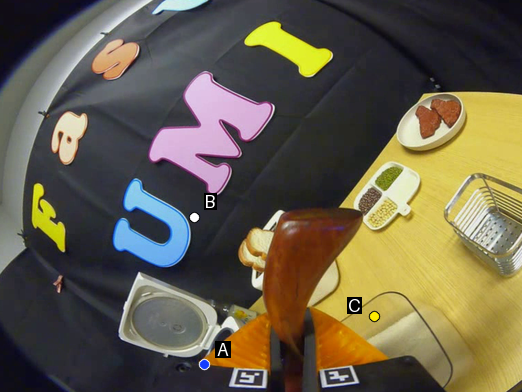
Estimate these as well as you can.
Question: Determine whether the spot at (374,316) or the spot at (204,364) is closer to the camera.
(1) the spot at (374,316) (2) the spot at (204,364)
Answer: (2)

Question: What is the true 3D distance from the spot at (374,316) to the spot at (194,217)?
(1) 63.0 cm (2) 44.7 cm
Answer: (1)

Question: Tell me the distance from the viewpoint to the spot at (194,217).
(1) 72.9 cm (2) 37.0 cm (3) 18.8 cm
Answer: (1)

